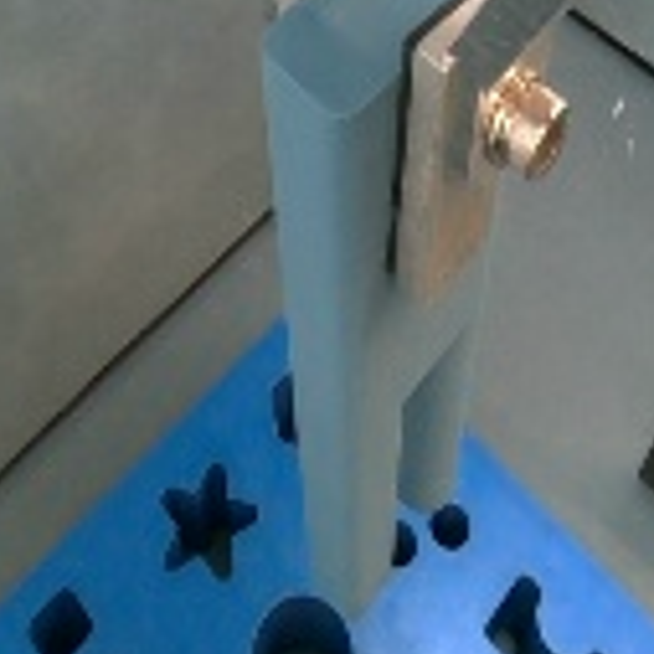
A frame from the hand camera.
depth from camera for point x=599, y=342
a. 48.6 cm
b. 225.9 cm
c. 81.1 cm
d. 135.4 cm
a. 48.6 cm
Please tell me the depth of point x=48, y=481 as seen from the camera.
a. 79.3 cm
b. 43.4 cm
b. 43.4 cm
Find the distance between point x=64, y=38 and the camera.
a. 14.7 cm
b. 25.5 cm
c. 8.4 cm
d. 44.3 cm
d. 44.3 cm
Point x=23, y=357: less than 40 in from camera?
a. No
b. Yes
b. Yes
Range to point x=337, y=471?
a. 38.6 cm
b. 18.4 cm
b. 18.4 cm
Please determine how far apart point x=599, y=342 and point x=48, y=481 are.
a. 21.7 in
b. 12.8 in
b. 12.8 in
